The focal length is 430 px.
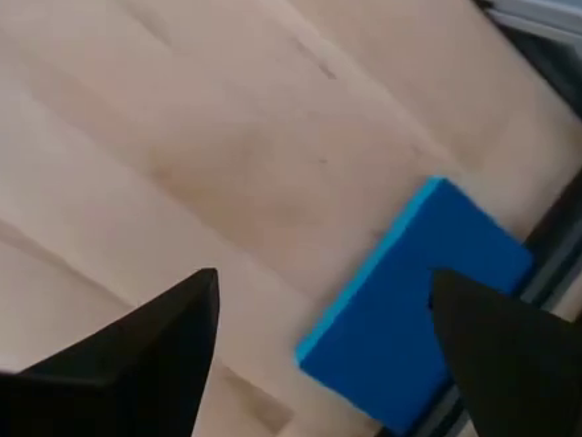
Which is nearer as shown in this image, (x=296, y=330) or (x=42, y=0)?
(x=42, y=0)

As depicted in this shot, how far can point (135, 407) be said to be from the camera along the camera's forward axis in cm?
6.1

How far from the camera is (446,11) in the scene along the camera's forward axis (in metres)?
0.193

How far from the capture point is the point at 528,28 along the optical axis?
0.187 m

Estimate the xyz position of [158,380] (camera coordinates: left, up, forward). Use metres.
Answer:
(0.021, -0.026, 0.069)

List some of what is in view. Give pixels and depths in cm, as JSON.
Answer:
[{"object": "blue sponge", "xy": [415, 298], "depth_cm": 19.8}]

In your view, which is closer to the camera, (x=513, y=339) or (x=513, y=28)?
(x=513, y=339)

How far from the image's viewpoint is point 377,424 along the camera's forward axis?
0.214 metres

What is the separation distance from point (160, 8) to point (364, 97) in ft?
0.302

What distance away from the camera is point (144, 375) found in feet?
0.210

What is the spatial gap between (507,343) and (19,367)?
7.26 inches

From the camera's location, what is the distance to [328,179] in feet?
0.630

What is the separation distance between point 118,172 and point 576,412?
0.164 m

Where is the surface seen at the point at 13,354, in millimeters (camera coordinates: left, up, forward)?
(114, -56, 174)

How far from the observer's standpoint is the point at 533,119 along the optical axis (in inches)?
8.28

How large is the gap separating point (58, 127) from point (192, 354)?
0.125m

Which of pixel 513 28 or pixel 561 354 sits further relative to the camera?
pixel 513 28

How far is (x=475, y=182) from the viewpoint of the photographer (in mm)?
208
